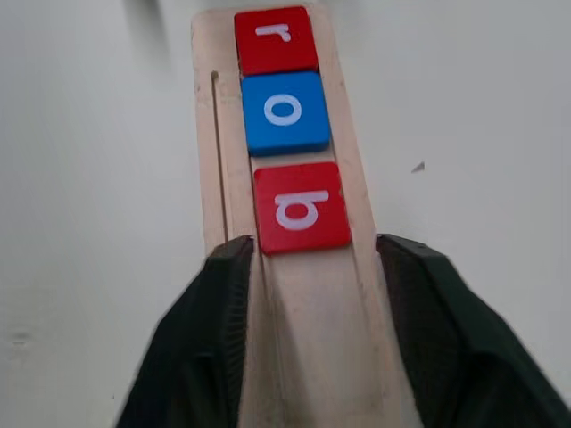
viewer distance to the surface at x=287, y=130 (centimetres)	12
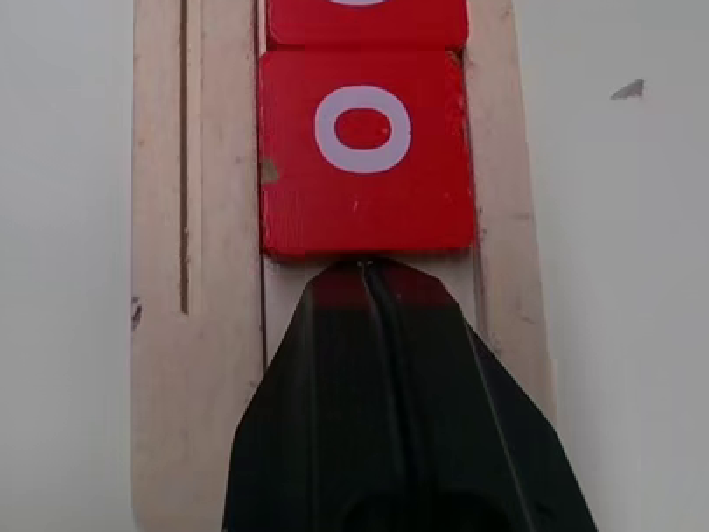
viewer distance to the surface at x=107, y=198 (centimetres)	10
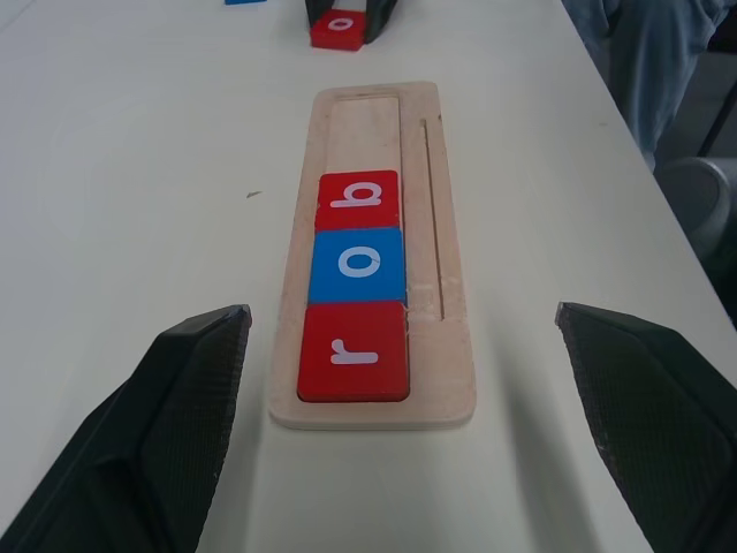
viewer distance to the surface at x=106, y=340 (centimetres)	14
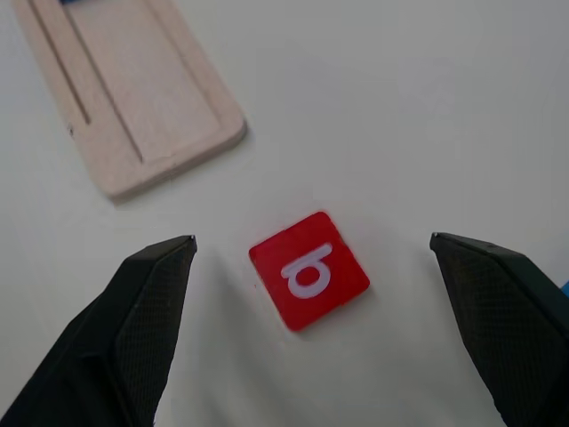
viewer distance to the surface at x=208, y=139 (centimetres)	14
